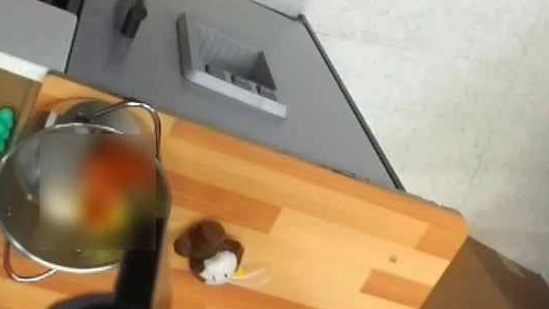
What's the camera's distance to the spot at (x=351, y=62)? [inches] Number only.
49.4

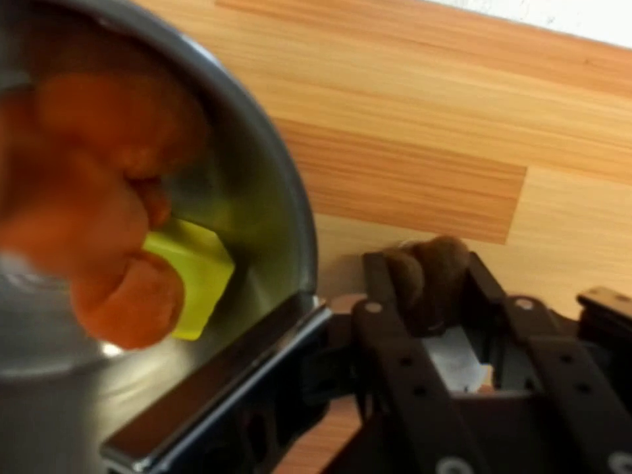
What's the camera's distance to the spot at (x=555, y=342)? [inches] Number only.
4.0

